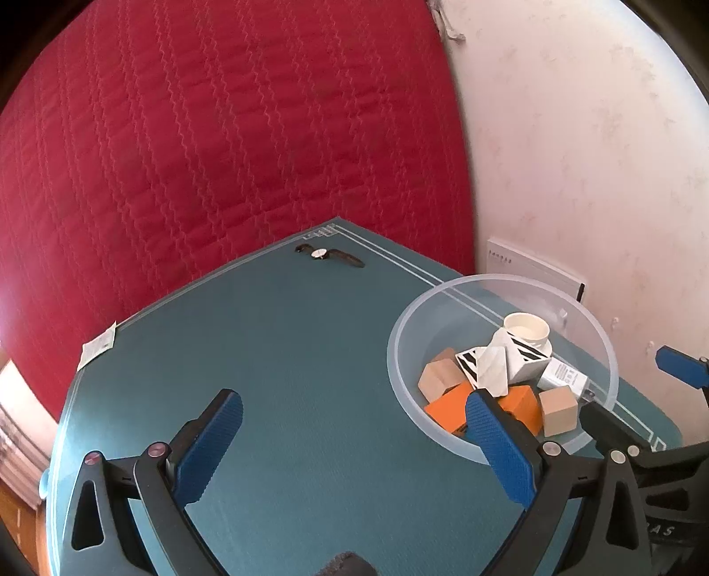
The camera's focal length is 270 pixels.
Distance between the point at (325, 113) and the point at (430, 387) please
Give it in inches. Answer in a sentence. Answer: A straight line from the point at (325, 113) to the point at (430, 387) would be 25.0 in long.
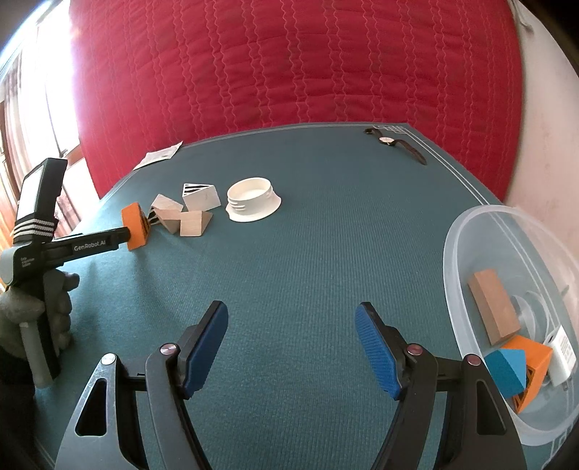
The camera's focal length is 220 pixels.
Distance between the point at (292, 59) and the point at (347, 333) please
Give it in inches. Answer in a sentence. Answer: A straight line from the point at (292, 59) to the point at (347, 333) would be 23.2 in long.
